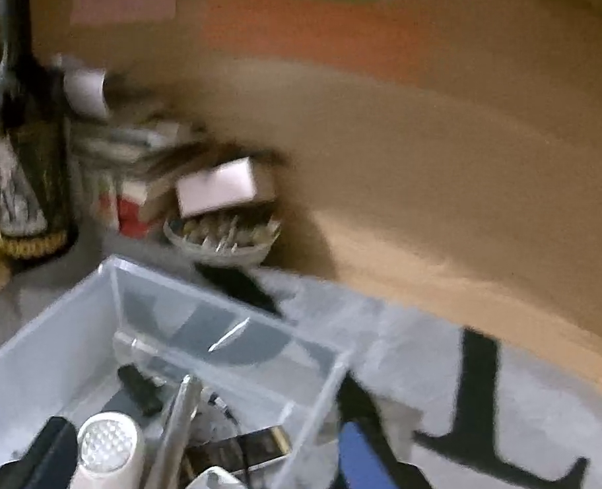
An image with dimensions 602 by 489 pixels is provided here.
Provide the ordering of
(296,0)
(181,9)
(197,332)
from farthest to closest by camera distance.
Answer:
(181,9), (296,0), (197,332)

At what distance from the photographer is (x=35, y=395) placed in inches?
7.49

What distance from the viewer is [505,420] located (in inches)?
11.07

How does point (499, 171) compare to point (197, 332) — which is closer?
point (197, 332)

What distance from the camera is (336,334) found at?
330 mm

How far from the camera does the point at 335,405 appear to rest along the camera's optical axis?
0.270m

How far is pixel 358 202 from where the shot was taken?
1.303 feet

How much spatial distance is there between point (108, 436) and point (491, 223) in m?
0.358

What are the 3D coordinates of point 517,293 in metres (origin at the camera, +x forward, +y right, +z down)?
(0.374, 0.224, 0.038)

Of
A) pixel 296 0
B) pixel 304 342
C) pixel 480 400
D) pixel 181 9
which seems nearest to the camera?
pixel 304 342

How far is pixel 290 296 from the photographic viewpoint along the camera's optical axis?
35.6cm

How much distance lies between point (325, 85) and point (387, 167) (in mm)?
93

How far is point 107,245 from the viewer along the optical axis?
345 mm

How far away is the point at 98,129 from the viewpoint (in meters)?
0.329

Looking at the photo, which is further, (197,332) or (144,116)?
(144,116)

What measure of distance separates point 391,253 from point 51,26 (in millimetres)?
487

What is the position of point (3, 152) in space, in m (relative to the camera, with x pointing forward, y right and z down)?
(0.245, -0.217, -0.082)

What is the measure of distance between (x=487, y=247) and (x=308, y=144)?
197mm

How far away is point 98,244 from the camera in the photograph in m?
0.342

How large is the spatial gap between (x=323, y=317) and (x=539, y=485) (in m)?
0.231

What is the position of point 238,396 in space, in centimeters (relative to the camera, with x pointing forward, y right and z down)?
(25.0, -3.9, 9.8)

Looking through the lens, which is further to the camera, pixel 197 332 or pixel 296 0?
pixel 296 0

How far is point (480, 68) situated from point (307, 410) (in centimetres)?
30.7
